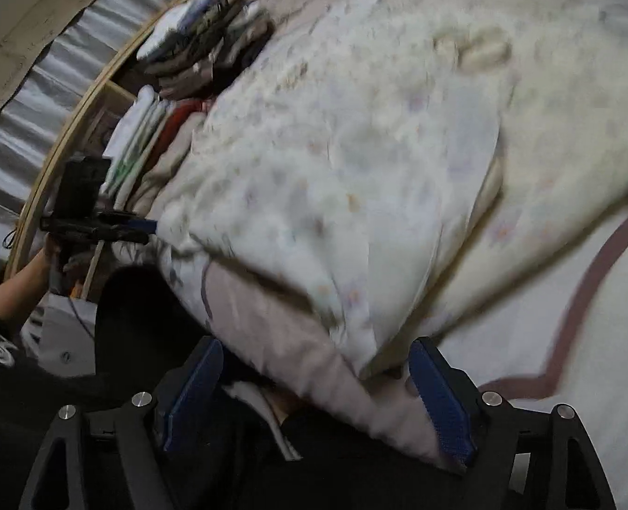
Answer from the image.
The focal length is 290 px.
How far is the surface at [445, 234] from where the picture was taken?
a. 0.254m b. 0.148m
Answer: b
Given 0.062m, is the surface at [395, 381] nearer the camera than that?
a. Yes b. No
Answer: b
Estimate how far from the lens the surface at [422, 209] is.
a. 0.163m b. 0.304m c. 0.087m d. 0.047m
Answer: a
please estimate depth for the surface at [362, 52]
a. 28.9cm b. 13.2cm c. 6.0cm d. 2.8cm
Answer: a
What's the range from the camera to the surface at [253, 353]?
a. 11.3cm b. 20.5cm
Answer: b
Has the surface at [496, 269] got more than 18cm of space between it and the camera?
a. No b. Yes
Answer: a
